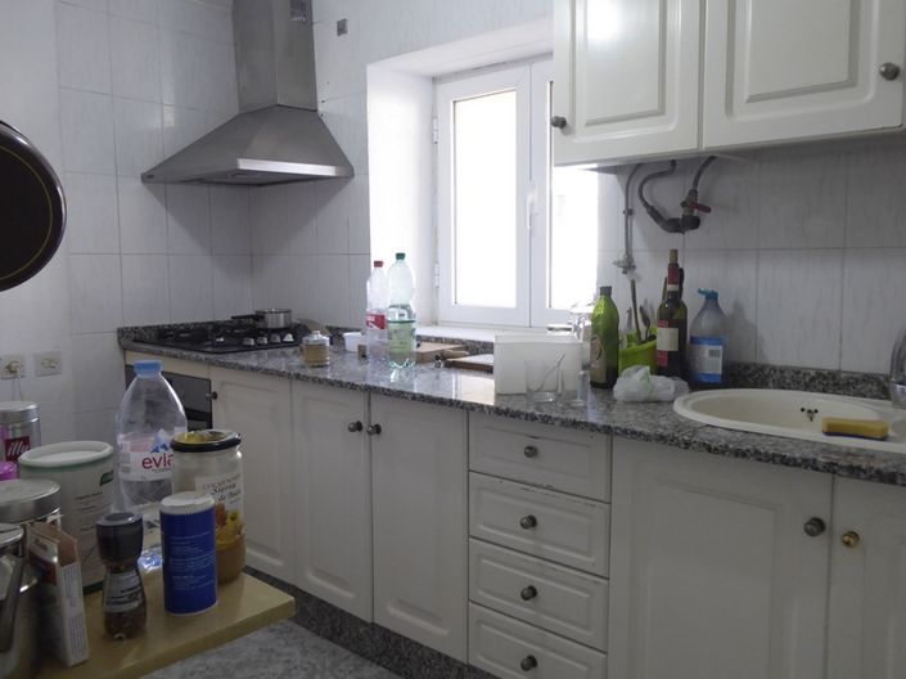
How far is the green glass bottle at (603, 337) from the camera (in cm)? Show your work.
Opposite edges: (606, 286), (604, 388)
Physical size: about 27.7 cm
Size in pixels = sqrt((606 - 604)^2 + (388 - 286)^2) = 102 px
Focal length: about 760 px
Distance = focal length * physical size / size in pixels = 760 * 27.7 / 102 = 206.4 cm
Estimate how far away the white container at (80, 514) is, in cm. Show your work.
Opposite edges: (77, 440), (86, 589)
Physical size: about 20.0 cm
Size in pixels = sqrt((86 - 77)^2 + (589 - 440)^2) = 149 px
Distance = focal length * physical size / size in pixels = 760 * 20.0 / 149 = 102.0 cm
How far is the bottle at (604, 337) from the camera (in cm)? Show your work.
Opposite edges: (606, 286), (604, 388)
Physical size: about 27.7 cm
Size in pixels = sqrt((606 - 604)^2 + (388 - 286)^2) = 102 px
Distance = focal length * physical size / size in pixels = 760 * 27.7 / 102 = 206.4 cm
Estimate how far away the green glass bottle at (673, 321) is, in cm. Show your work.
Opposite edges: (672, 249), (671, 376)
Physical size: about 33.1 cm
Size in pixels = sqrt((672 - 671)^2 + (376 - 249)^2) = 127 px
Distance = focal length * physical size / size in pixels = 760 * 33.1 / 127 = 198.1 cm
